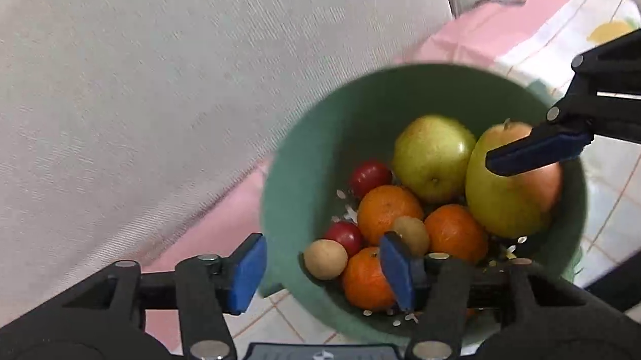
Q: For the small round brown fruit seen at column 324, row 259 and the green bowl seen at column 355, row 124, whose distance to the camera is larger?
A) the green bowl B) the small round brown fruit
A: A
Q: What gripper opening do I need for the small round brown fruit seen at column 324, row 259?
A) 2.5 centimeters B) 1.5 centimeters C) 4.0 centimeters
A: A
